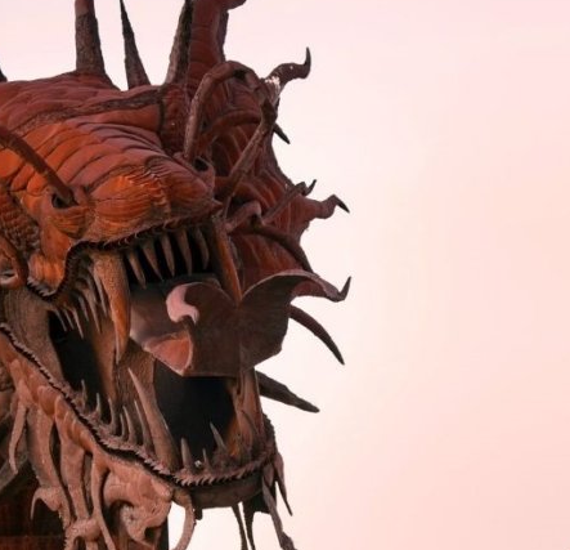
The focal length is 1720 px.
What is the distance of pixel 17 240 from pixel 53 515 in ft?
4.37

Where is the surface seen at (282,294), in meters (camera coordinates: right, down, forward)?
(-0.01, 0.06, 5.67)

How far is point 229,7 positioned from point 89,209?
185 centimetres

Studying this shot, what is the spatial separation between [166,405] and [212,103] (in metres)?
1.29

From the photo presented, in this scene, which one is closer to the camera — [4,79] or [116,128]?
[116,128]

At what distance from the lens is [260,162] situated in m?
6.72

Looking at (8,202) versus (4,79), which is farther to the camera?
(4,79)

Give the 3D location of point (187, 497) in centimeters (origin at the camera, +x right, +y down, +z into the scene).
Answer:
(-32, 73, 560)

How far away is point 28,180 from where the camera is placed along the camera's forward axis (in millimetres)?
6363

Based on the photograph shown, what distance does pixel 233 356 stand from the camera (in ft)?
18.4

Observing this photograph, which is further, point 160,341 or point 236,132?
point 236,132

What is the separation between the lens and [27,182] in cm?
637

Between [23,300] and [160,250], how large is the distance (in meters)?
0.74

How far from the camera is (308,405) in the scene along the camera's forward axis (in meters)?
6.73

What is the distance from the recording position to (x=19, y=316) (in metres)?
6.32

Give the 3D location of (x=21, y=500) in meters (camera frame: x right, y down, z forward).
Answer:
(-1.10, 0.93, 7.08)

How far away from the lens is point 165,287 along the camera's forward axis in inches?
230

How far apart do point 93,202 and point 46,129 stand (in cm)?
71

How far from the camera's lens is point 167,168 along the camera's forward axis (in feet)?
19.4

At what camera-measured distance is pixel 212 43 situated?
7321 mm

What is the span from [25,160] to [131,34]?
57.7 inches
